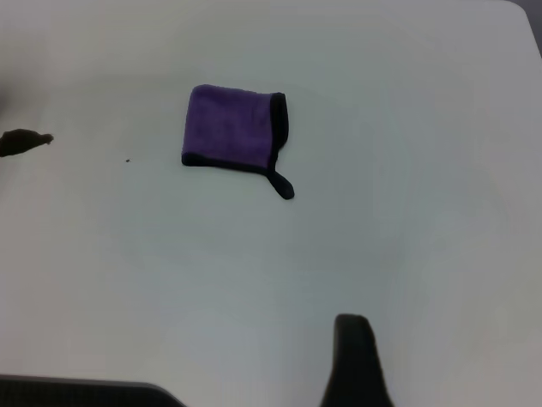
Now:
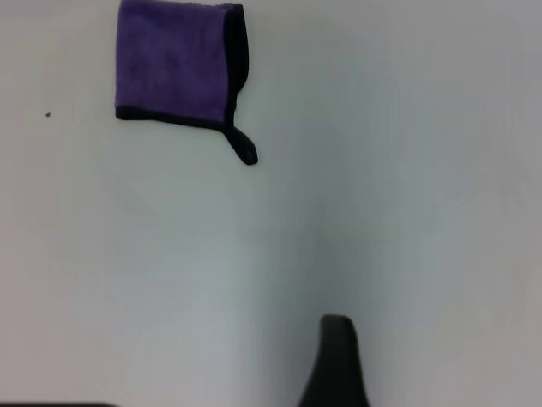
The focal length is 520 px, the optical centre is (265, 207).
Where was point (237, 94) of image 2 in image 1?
[279, 150]
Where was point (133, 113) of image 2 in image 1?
[195, 161]
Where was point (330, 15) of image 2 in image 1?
[353, 103]
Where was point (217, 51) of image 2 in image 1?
[264, 120]
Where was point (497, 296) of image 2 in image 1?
[516, 311]
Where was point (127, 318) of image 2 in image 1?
[175, 312]
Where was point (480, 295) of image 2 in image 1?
[499, 310]
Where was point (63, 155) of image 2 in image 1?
[136, 188]
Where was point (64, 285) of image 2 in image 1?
[123, 283]
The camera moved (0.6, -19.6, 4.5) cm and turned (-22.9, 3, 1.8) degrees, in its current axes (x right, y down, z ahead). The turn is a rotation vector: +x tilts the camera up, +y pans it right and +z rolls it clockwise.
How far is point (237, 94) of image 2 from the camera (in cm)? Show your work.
In image 1: (279, 150)
Lens distortion: small
With the camera's turn undone = (279, 150) rotated by (22.9, -3, -1.8) degrees = (246, -83)
Disparity in y = -83 - 94 = -177 px
Pixels from centre = -83 - 207 = -290 px
Depth = (focal length * move down - pixels from centre * move ahead) / disparity = (520 * (-19.6) - (-290) * 4.5) / (-177) = (-10192 - (-1305)) / (-177) = -8887 / (-177) = 50.2 cm
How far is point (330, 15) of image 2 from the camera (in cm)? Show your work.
In image 1: (353, 103)
Lens distortion: small
With the camera's turn undone = (353, 103) rotated by (22.9, -3, -1.8) degrees = (331, -148)
Disparity in y = -148 - 15 = -163 px
Pixels from centre = -148 - 207 = -355 px
Depth = (focal length * move down - pixels from centre * move ahead) / disparity = (520 * (-19.6) - (-355) * 4.5) / (-163) = (-10192 - (-1597.5)) / (-163) = -8594.5 / (-163) = 52.7 cm
